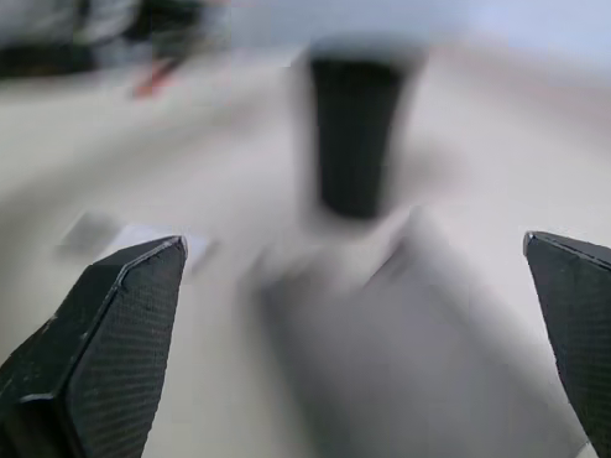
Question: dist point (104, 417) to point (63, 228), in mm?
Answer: 340

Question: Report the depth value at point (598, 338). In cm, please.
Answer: 7.5

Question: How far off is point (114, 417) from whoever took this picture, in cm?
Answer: 6.6

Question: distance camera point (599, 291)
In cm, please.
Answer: 7.5

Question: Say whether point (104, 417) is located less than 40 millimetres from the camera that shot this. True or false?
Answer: False

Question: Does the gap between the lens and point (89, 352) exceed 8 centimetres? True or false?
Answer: False

